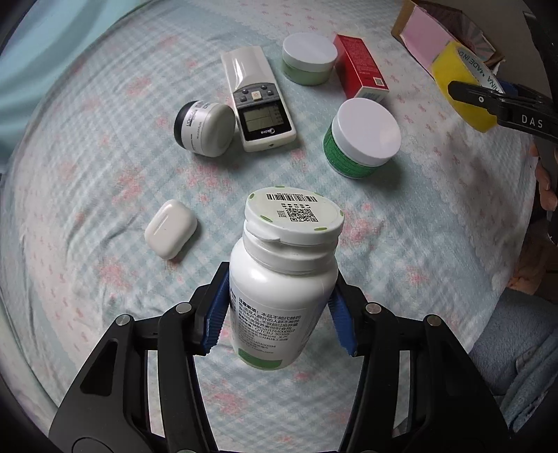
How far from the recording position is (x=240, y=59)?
0.218 m

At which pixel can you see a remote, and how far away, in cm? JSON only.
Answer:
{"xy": [258, 101], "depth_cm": 21.3}

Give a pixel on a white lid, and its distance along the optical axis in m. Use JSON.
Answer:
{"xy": [362, 138], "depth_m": 0.173}

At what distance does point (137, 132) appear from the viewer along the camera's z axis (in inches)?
8.52

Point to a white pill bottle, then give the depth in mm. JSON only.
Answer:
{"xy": [282, 278], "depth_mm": 78}

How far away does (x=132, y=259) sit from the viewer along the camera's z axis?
7.81 inches

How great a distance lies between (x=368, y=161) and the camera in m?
0.178

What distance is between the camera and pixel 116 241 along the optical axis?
200 mm

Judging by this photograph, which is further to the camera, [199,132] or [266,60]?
[266,60]

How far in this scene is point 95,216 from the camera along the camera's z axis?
20.0cm

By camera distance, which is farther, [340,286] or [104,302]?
[104,302]

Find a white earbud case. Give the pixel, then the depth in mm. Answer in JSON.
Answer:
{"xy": [171, 228], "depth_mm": 192}

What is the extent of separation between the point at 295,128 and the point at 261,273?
17.5cm

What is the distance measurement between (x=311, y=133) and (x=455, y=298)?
284mm

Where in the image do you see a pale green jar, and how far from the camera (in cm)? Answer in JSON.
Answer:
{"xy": [309, 59], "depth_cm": 20.1}

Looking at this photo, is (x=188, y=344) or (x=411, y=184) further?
(x=411, y=184)

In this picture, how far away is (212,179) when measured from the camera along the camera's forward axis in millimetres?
216

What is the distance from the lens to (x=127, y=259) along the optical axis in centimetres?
19.8

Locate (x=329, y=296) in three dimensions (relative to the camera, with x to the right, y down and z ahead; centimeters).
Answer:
(2.1, 3.6, 8.7)

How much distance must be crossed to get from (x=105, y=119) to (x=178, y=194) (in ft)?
0.634

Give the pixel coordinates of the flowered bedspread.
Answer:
(87, 156)

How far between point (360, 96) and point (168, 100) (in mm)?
243

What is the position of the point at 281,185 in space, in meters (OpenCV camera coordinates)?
(0.002, -0.030, 0.218)
